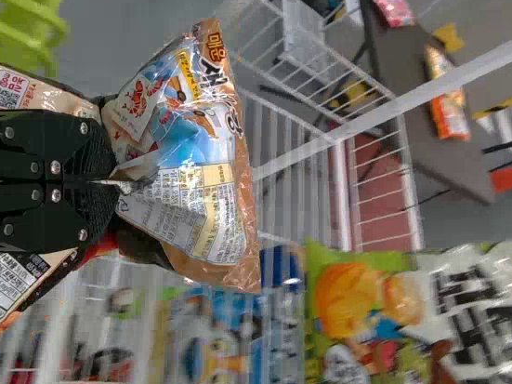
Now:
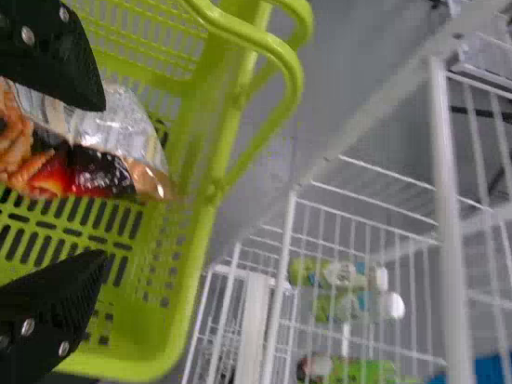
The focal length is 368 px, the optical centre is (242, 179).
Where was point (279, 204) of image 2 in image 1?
hidden
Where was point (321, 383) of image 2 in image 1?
[125, 311]
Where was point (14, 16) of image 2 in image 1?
on the gripper
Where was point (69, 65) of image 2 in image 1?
out of view
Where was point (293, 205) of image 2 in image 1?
hidden
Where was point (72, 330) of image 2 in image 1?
on the gripper
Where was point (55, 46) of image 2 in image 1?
out of view
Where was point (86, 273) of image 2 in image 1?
on the gripper
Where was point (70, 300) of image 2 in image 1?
on the gripper
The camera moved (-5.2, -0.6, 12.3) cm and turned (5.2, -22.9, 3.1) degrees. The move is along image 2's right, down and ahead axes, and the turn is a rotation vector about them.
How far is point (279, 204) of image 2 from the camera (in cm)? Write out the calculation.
Match in image 1: hidden, so can't triangulate
Depth: about 55.3 cm
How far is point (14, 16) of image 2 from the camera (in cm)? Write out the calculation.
Match in image 1: it moves with the camera, so can't triangulate
Depth: about 10.3 cm
